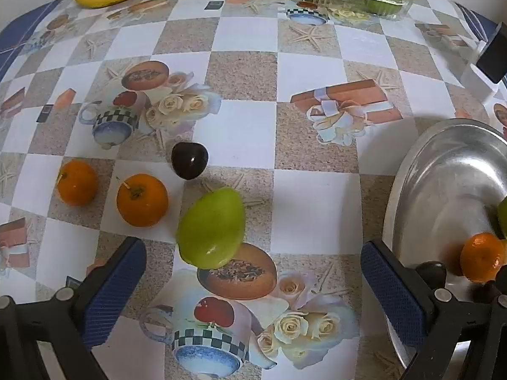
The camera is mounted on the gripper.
range to the orange @ (142, 201):
15.3 centimeters
the dark fruit @ (189, 156) width across:
2.6 centimeters
gripper opening for the green fruit @ (210, 234):
3.7 centimeters
